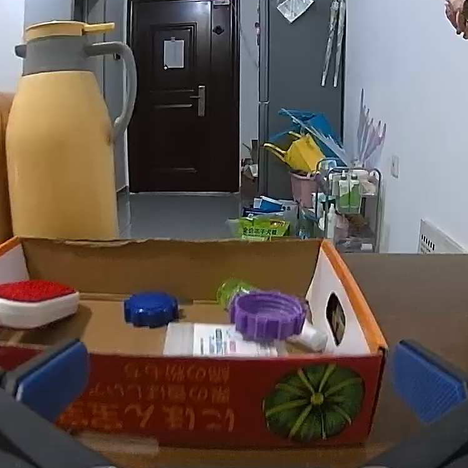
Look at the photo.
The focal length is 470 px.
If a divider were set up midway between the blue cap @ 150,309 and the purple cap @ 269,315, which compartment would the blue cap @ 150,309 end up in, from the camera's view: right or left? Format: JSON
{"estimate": "left"}
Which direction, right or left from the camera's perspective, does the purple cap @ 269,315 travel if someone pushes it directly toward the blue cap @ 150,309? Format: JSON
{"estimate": "left"}
